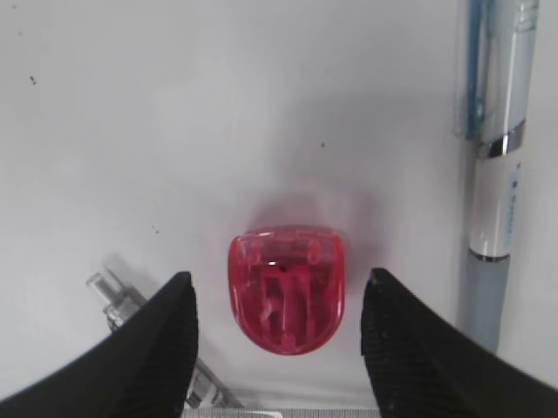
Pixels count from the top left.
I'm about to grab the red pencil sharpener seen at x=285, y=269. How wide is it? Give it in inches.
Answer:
That'd be about 1.4 in.
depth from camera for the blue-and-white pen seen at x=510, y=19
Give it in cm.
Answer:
Maybe 10.6 cm.
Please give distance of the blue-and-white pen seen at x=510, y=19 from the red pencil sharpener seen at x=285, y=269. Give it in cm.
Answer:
9.0 cm
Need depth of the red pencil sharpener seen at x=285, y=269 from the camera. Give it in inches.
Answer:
It's roughly 5.2 in from the lens.
